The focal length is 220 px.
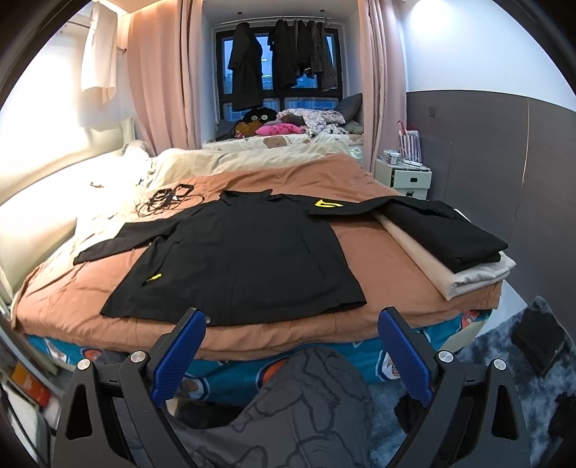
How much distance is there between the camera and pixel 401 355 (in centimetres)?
8.0

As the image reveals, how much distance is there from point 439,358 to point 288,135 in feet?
6.591

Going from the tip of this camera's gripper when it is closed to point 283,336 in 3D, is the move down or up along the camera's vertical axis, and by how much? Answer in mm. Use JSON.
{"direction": "down", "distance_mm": 113}

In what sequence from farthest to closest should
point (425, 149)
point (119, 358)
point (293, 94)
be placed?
point (293, 94) > point (425, 149) > point (119, 358)

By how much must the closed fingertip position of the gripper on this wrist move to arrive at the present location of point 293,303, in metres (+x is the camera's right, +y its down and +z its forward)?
(0.003, 0.059, 0.253)

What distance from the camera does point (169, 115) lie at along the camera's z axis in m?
1.446

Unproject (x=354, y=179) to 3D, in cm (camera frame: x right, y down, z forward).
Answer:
(30.4, -33.1, 100.6)

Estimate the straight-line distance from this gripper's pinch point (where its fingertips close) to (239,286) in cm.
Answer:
31.5

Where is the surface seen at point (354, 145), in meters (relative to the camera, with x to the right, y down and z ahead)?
(0.565, -0.926, 1.804)

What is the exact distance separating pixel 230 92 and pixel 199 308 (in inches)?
108.30

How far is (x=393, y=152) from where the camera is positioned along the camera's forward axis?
1495 mm

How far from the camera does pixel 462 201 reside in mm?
1254

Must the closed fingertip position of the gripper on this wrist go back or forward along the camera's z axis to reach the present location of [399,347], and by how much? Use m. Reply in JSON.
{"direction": "back", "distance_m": 0.046}

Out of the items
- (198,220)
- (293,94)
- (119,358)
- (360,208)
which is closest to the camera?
(119,358)

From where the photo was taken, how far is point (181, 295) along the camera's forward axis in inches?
15.60

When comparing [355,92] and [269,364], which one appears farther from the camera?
[355,92]

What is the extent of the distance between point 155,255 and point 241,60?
6.532ft

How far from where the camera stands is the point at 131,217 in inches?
34.42

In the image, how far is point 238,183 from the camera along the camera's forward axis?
41.47 inches

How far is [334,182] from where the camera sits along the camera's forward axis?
99.4 cm

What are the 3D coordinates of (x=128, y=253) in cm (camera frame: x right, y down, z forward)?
(-52.6, 1.7, 58.2)

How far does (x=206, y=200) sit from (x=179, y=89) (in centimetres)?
123.8

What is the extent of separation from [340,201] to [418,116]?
5.099 ft

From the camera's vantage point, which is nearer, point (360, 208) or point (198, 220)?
point (360, 208)

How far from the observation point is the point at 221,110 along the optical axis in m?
2.250

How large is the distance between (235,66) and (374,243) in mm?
2047

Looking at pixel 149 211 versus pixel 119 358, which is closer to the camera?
pixel 119 358
